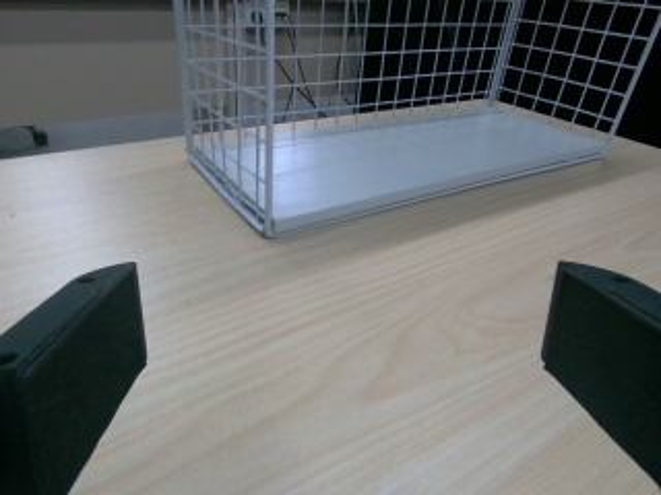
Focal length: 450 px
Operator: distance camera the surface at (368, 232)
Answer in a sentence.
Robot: I'd say 0.32 meters.
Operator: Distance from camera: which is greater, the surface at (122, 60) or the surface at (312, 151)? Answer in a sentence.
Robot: The surface at (122, 60), it's more distant.
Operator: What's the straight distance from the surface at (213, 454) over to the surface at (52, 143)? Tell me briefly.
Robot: approx 2.24 meters
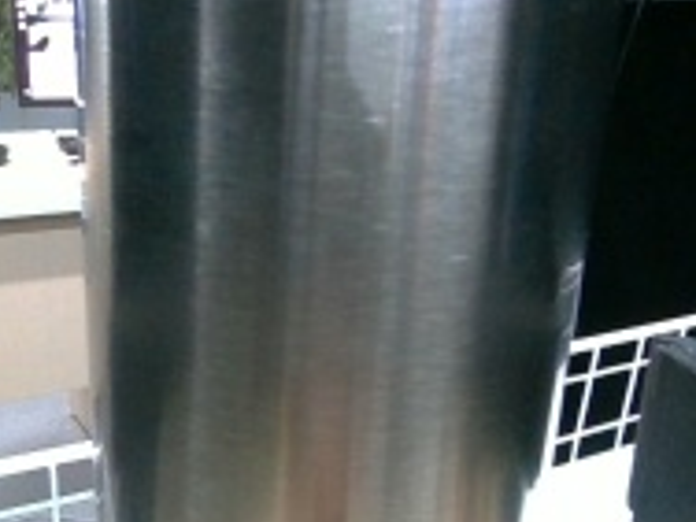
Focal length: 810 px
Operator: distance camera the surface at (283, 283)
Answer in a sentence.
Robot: I'd say 0.07 meters.
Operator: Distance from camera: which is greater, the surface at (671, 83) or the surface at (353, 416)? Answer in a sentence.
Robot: The surface at (671, 83), it's more distant.
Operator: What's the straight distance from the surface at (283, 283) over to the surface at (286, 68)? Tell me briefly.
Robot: approx 0.02 meters
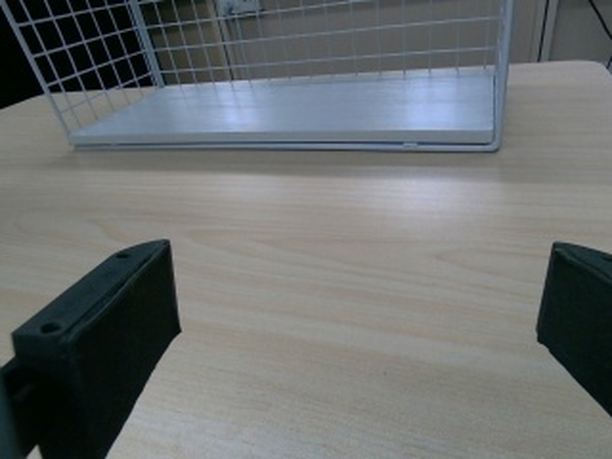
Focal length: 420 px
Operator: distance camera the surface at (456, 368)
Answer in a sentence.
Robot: I'd say 0.16 meters.
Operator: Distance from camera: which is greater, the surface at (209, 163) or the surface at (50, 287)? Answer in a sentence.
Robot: The surface at (209, 163), it's more distant.
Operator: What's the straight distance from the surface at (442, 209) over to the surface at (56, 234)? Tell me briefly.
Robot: approx 0.25 meters
